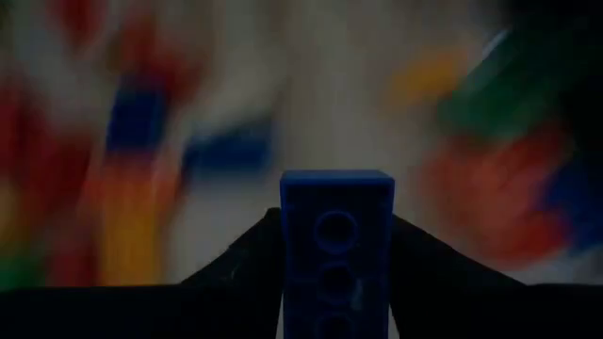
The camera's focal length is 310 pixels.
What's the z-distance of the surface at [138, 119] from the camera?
0.249 meters.
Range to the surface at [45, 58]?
0.254 meters.
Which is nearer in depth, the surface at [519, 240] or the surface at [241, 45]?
The surface at [519, 240].
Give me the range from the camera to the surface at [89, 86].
0.252 meters.
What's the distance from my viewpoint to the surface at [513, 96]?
0.267 meters.
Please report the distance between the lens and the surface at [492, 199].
0.244 meters.
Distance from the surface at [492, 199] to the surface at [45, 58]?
0.387 meters.
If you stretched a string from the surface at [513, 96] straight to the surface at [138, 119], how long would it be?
0.321 meters.
